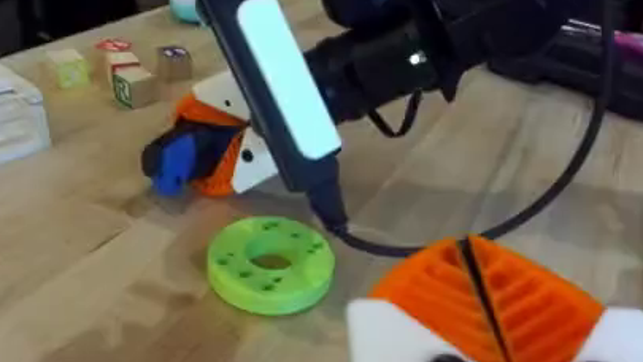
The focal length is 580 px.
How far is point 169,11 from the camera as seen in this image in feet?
2.801

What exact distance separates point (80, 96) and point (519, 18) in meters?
0.446

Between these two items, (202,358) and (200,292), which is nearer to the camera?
(202,358)

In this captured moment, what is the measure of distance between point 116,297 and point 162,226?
0.265ft

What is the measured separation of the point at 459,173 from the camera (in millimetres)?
562

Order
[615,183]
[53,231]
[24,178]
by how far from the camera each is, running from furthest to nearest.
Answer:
[615,183]
[24,178]
[53,231]

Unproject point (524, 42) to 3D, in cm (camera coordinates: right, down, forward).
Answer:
(12.5, -8.5, 36.2)

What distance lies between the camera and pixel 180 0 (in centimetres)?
79.5

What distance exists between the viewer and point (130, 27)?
2.573 feet

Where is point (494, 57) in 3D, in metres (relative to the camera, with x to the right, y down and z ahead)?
(0.109, -0.077, 0.370)

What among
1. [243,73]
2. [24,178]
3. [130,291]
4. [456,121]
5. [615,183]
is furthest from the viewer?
[456,121]

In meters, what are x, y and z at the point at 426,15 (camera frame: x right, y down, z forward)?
(0.066, -0.103, 0.372)

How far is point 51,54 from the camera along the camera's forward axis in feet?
2.004

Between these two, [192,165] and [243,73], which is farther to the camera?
[192,165]

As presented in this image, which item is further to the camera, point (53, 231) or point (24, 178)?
point (24, 178)

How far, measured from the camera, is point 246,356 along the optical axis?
1.132 ft

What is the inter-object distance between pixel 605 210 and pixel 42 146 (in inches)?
20.15

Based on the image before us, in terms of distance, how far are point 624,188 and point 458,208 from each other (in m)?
0.193

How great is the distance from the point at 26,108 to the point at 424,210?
1.144 feet

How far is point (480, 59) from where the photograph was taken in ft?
1.226

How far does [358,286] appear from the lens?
1.348ft

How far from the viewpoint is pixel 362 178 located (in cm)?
53.6
